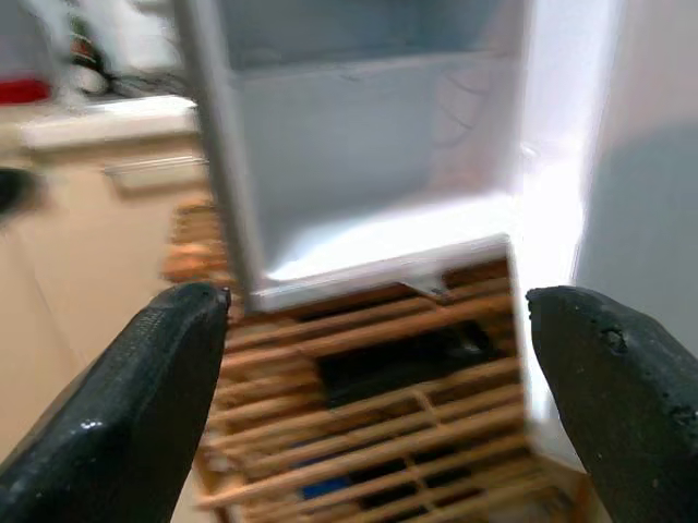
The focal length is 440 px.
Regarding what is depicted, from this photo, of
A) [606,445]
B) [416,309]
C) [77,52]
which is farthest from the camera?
[77,52]

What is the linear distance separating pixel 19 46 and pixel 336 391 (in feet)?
3.35

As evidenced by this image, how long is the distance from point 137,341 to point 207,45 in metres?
0.36

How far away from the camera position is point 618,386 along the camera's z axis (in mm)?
71

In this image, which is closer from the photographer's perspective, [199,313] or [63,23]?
[199,313]

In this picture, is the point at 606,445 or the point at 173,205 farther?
the point at 173,205

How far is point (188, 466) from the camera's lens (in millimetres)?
79

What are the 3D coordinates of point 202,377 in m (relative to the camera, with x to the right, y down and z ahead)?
(-0.028, 0.022, 0.082)

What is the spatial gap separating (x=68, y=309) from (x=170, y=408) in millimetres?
941

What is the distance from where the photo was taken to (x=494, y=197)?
1.888ft

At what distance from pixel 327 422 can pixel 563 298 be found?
1.754 ft

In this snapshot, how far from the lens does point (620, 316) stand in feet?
0.25

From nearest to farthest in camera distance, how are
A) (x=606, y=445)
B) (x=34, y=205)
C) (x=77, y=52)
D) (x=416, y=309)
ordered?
(x=606, y=445) → (x=416, y=309) → (x=34, y=205) → (x=77, y=52)

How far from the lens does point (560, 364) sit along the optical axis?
0.295ft

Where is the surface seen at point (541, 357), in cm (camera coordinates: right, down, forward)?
(4.3, 2.3, 9.9)

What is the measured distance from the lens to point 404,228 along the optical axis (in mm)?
541

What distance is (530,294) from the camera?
10.3 cm

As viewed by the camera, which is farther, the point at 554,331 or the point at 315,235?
the point at 315,235

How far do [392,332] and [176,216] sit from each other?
540mm

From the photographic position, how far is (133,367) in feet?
0.21

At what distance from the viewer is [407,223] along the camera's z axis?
0.55 meters

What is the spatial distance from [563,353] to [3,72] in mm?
1243

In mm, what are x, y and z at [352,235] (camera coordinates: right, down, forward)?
(3, -26, 539)
